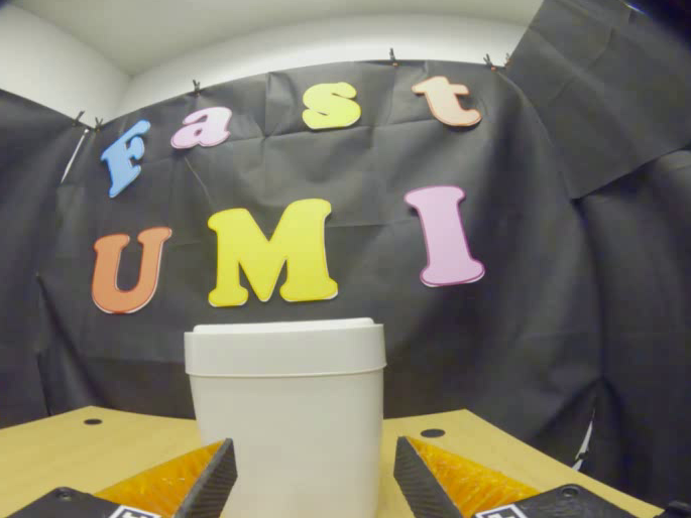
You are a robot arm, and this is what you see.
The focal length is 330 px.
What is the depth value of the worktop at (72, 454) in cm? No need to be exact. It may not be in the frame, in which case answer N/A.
35

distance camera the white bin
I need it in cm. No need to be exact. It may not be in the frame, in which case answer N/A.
25

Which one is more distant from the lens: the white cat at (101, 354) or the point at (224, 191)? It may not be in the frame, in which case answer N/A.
N/A

